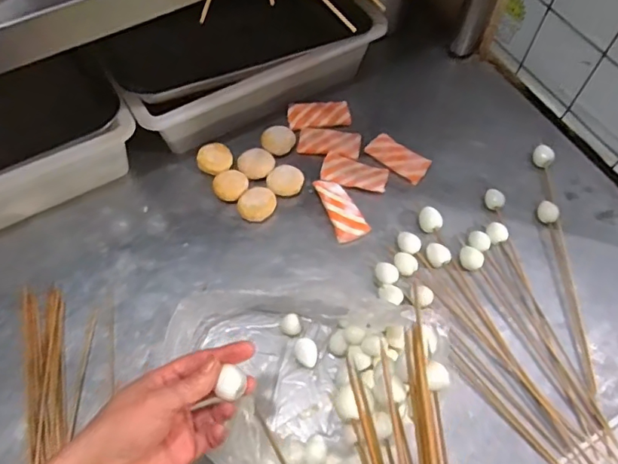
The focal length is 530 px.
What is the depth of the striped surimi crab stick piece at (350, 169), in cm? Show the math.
Endpoints: (322, 163), (386, 184)
True size ~ 8.3 cm
Apparent size = sqrt((386 - 322)**2 + (184 - 163)**2) = 67 px
Distance = focal length * true size / apparent size = 530 * 8.3 / 67 = 65.7 cm
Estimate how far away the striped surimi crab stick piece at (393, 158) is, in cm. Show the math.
Endpoints: (371, 140), (425, 174)
True size ~ 8.1 cm
Apparent size = sqrt((425 - 371)**2 + (174 - 140)**2) = 64 px
Distance = focal length * true size / apparent size = 530 * 8.1 / 64 = 67.1 cm
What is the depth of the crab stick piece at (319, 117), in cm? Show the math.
Endpoints: (287, 117), (350, 112)
True size ~ 8.4 cm
Apparent size = sqrt((350 - 287)**2 + (117 - 112)**2) = 63 px
Distance = focal length * true size / apparent size = 530 * 8.4 / 63 = 70.7 cm
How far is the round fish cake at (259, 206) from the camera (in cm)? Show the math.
Endpoints: (236, 204), (277, 204)
True size ~ 4.9 cm
Apparent size = 277 - 236 = 41 px
Distance = focal length * true size / apparent size = 530 * 4.9 / 41 = 63.3 cm
